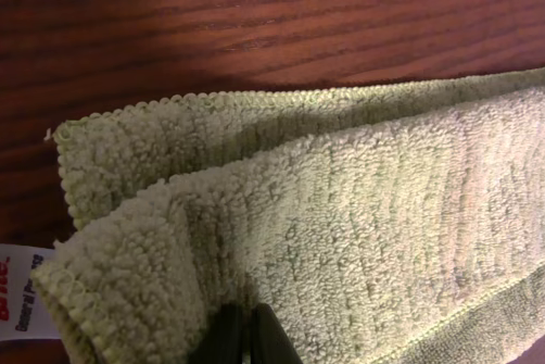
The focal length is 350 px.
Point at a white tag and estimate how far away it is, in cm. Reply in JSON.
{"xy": [5, 315], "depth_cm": 7.6}
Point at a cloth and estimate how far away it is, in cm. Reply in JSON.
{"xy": [372, 208], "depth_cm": 10.9}
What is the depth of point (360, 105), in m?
0.118
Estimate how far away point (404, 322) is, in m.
0.116
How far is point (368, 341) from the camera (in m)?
0.109
